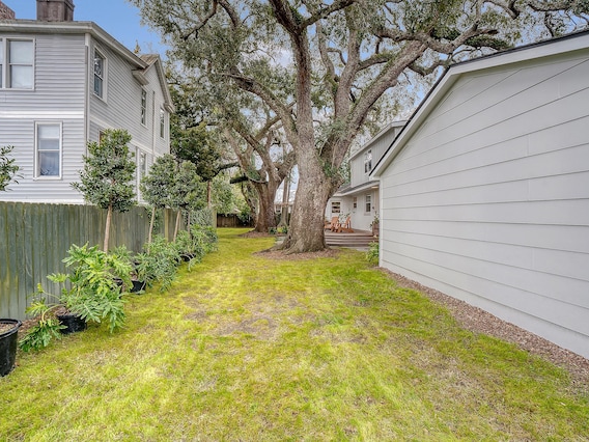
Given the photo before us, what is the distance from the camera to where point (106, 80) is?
11.1 meters

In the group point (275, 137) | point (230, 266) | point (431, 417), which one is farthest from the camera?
point (275, 137)

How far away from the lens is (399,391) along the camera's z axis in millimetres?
2712

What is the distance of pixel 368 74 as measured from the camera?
46.0ft

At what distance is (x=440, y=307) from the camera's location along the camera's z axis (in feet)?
16.2

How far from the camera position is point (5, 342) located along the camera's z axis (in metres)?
3.00

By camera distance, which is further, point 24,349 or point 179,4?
point 179,4

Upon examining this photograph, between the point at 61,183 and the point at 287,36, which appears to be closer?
the point at 61,183

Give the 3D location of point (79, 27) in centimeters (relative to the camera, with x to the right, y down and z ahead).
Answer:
(-651, -587, 974)

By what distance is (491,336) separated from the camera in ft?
12.3

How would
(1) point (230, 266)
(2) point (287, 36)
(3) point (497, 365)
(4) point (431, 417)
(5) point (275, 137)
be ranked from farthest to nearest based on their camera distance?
(5) point (275, 137)
(2) point (287, 36)
(1) point (230, 266)
(3) point (497, 365)
(4) point (431, 417)

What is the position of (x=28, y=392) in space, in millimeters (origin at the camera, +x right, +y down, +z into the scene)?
(-2261, 1463, 2751)

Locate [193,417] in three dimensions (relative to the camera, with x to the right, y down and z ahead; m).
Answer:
(-0.78, 1.52, 2.44)

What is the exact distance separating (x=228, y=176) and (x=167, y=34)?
2399 centimetres

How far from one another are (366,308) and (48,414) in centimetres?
404

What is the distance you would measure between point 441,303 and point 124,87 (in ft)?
43.5

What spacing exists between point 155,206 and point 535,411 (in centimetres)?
840

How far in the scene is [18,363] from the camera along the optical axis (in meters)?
3.24

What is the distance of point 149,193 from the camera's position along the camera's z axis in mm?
8164

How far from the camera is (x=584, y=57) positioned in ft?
10.4

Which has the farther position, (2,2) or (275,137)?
(275,137)

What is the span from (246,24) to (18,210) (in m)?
9.75

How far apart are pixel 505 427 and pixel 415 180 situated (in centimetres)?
532
